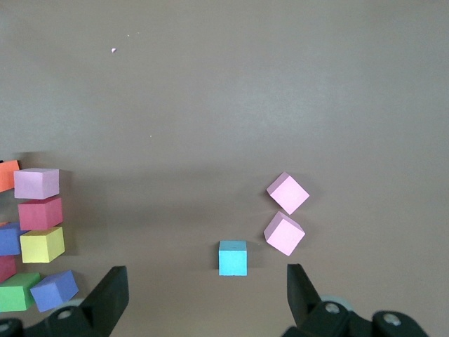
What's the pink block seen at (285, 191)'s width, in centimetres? 8
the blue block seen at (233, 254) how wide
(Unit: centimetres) 6
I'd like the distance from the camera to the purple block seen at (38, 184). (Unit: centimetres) 58
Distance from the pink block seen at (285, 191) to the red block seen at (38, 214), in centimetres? 54
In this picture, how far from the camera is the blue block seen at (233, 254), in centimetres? 59
